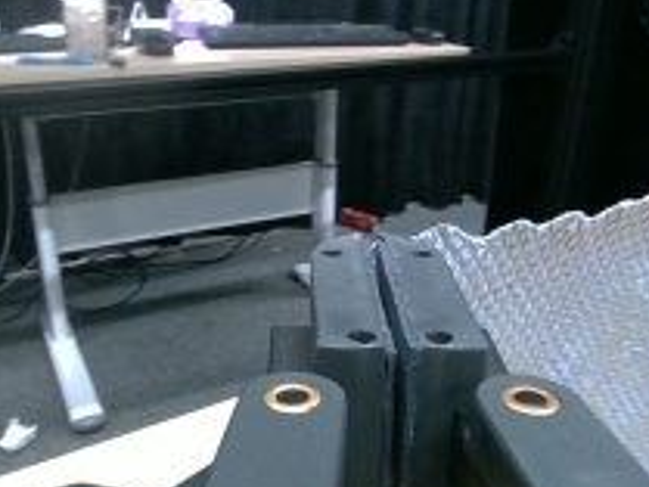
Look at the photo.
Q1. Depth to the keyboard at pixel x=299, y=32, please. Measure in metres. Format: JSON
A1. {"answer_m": 1.44}

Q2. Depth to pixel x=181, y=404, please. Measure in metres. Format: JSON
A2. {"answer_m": 1.46}

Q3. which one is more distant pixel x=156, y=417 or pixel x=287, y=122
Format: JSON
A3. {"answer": "pixel x=287, y=122"}

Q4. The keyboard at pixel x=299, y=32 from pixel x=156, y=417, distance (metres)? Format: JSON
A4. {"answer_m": 0.87}

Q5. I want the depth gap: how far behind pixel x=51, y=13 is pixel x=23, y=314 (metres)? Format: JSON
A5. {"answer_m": 0.24}

